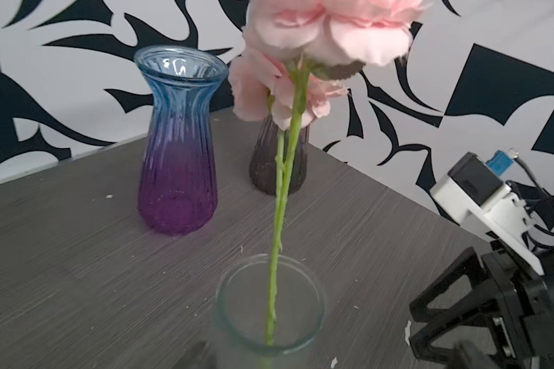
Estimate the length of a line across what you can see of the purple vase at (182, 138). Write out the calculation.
Real size ≈ 23.2 cm
Edges: (180, 46), (185, 233)
Apparent size = √((185 - 180)² + (233 - 46)²) = 187 px
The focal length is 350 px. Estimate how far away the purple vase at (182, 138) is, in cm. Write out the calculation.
Distance from the camera = focal length · real size / apparent size = 350 · 23.2 / 187 = 43.4 cm
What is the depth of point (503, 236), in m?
0.26
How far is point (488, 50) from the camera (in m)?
0.62
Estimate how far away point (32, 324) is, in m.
0.35
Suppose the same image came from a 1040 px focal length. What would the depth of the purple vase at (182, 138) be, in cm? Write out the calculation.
Distance from the camera = focal length · real size / apparent size = 1040 · 23.2 / 187 = 129.0 cm
